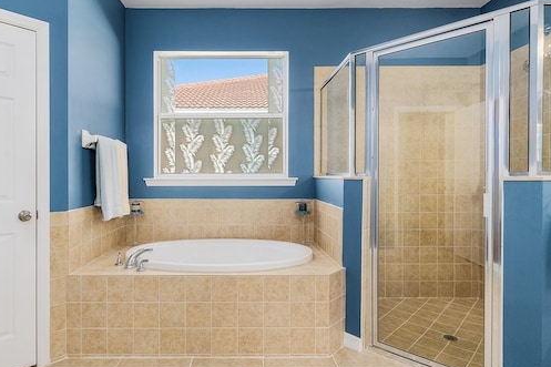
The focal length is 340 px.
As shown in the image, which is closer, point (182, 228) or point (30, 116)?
point (30, 116)

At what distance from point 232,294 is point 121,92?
2008mm

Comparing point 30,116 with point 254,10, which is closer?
point 30,116

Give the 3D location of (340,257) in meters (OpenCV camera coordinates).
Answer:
(0.44, 0.51, 2.38)

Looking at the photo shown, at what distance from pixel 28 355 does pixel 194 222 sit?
4.87 feet

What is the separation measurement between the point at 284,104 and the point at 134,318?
210 centimetres

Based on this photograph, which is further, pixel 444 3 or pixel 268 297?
pixel 444 3

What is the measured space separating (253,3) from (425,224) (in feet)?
7.43

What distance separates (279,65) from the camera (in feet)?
10.2

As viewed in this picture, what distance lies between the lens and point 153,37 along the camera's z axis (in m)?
2.95

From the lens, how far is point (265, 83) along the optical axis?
3125 mm

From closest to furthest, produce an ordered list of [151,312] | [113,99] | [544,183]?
[544,183]
[151,312]
[113,99]

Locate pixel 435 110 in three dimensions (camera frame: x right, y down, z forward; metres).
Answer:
(1.01, -0.47, 2.23)

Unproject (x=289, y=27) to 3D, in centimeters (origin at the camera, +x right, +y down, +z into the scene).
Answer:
(12, -142, 303)

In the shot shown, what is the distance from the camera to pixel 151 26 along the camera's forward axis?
294 centimetres

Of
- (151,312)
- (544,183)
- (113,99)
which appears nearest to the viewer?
(544,183)

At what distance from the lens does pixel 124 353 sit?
6.65 ft

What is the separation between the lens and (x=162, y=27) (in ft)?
9.67

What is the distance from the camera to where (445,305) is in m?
2.17

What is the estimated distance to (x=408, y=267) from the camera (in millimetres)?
2292

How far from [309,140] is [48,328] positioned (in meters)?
2.39

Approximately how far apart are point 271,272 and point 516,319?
1264 mm

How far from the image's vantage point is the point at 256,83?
312cm
